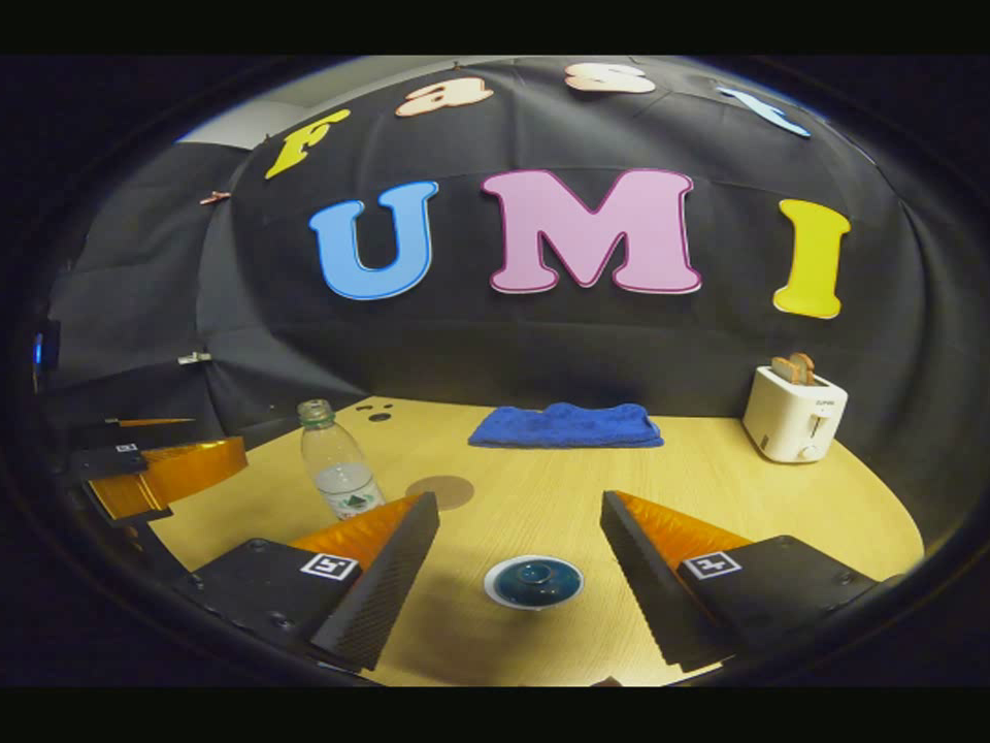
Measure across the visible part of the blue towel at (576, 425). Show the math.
Real size: about 34.1 cm
Opposite edges: (480, 425), (656, 425)
Size in the image = 656 - 480 = 176 px
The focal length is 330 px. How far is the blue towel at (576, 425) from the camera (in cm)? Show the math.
Distance = focal length * real size / size in the image = 330 * 34.1 / 176 = 63.9 cm
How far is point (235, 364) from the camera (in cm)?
67.1
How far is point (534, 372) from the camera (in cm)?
66.4
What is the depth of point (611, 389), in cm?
64.8
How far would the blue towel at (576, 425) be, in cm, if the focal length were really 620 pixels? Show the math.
Distance = focal length * real size / size in the image = 620 * 34.1 / 176 = 120.1 cm
